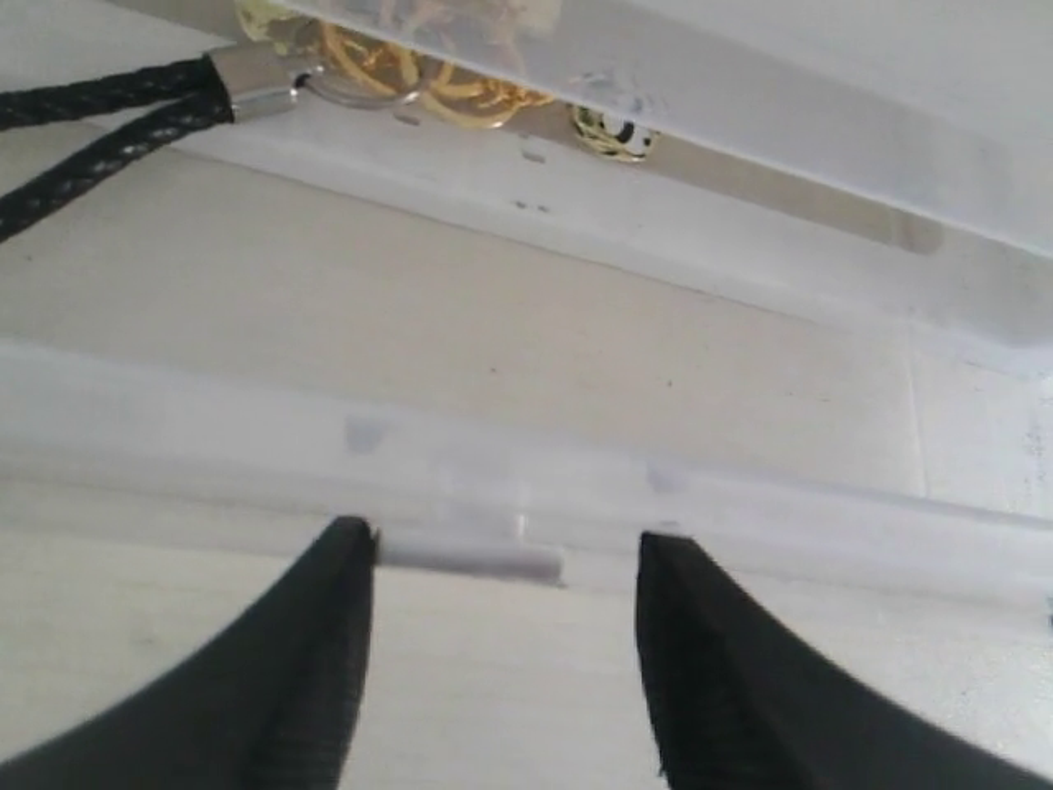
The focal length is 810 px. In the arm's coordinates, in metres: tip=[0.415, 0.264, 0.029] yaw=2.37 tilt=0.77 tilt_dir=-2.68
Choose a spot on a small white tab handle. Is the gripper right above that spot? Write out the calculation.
Small white tab handle: pixel (469, 562)
Spot straight below the gripper: (451, 596)
Error right in the picture ~ 0.003 m
Error up in the picture ~ 0.007 m
Picture right, in the arm's axes = (cos(yaw), sin(yaw)) = (cos(2.37), sin(2.37)) = (-0.717, 0.697)
Picture up, in the arm's axes = (-sin(yaw), cos(yaw)) = (-0.697, -0.717)
Move = error right * picture right + error up * picture up = 0.003 * (-0.717, 0.697) + 0.007 * (-0.697, -0.717) = (-0.007, -0.003) m
Goal = tip + move = (0.415, 0.264) + (-0.007, -0.003) = (0.408, 0.261) m
Distance to move = sqrt((-0.007)**2 + (-0.003)**2) = 0.008 m
Lined up (within 0.02 m)? 0.008 < 0.02, so yes
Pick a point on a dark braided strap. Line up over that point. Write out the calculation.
Dark braided strap: pixel (129, 145)
Spot straight below the gripper: (451, 596)
Error right in the picture ~ -0.070 m
Error up in the picture ~ 0.080 m
Picture right, in the arm's axes = (cos(yaw), sin(yaw)) = (cos(2.37), sin(2.37)) = (-0.717, 0.697)
Picture up, in the arm's axes = (-sin(yaw), cos(yaw)) = (-0.697, -0.717)
Move = error right * picture right + error up * picture up = -0.070 * (-0.717, 0.697) + 0.080 * (-0.697, -0.717) = (-0.006, -0.106) m
Goal = tip + move = (0.415, 0.264) + (-0.006, -0.106) = (0.409, 0.158) m
Distance to move = sqrt((-0.006)**2 + (-0.106)**2) = 0.106 m
Already lined up (within 0.02 m)? 0.106 >= 0.02, so no
